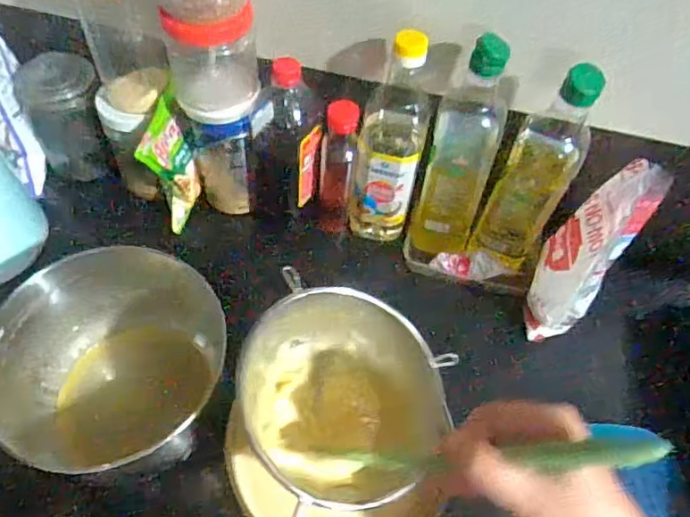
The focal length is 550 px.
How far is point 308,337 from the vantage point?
507 millimetres

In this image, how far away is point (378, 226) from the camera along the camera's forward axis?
715mm

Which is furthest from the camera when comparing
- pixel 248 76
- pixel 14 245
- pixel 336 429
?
pixel 14 245

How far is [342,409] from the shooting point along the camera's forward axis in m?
0.50

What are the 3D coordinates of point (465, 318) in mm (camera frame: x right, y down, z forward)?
(154, 77, 713)

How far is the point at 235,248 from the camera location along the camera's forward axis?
30.23 inches

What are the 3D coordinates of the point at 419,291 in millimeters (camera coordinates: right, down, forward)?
(97, 44, 728)

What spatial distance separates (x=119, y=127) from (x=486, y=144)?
43.9cm

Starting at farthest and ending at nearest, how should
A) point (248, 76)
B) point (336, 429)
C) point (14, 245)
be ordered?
point (14, 245)
point (248, 76)
point (336, 429)

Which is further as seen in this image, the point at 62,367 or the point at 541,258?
the point at 541,258

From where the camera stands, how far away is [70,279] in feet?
1.88

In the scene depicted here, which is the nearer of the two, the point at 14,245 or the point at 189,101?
the point at 189,101

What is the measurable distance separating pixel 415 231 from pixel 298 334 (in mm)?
266

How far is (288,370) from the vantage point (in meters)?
0.49

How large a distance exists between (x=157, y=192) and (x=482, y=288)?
1.511ft

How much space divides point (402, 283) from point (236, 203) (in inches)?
9.83

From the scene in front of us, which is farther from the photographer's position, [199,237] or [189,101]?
[199,237]

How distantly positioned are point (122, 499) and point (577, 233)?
1.951 feet

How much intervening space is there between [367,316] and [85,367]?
1.136 ft

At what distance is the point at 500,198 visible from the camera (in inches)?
25.94

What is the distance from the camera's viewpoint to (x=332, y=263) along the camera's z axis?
2.403ft

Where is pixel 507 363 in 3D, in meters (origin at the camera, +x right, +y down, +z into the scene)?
(0.204, 0.132, 0.707)

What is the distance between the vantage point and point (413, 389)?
0.52 metres
